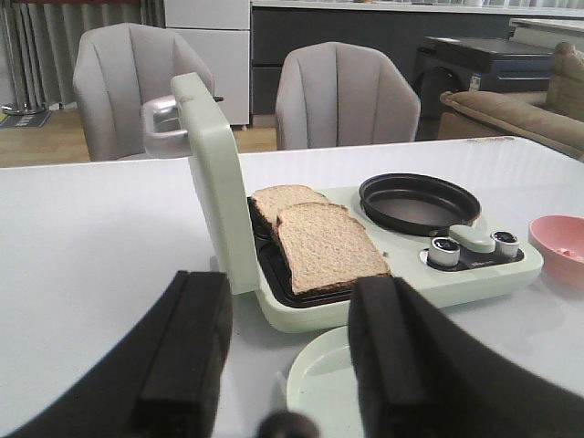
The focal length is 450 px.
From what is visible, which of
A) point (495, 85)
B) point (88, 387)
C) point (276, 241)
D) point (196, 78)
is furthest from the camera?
point (495, 85)

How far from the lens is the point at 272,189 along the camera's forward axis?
0.64 metres

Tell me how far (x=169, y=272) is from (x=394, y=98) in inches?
43.13

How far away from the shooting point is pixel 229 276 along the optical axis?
1.314 ft

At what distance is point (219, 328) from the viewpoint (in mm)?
94

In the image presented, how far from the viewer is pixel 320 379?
432 mm

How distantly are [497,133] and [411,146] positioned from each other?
85.1 centimetres

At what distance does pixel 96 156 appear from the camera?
1604 millimetres

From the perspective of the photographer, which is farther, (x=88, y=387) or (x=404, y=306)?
(x=404, y=306)

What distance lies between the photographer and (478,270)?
0.51m

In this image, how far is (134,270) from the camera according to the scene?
22.71 inches

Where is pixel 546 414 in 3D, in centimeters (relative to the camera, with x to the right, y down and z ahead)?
(3.6, 3.0, 6.3)

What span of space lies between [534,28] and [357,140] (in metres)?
1.62

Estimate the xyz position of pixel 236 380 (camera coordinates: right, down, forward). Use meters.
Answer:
(-0.054, 0.174, 0.430)

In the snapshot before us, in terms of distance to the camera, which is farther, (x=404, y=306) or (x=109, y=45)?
(x=109, y=45)

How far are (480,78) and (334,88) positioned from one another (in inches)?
37.58

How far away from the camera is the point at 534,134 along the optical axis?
161.9cm

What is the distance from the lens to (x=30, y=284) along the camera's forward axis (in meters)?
0.54

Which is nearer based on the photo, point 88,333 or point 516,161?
point 88,333

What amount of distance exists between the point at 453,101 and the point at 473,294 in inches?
62.66

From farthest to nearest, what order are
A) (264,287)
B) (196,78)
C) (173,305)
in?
(196,78), (264,287), (173,305)

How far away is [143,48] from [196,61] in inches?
7.70

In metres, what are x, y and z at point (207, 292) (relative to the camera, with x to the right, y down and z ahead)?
(-0.019, 0.021, 0.101)
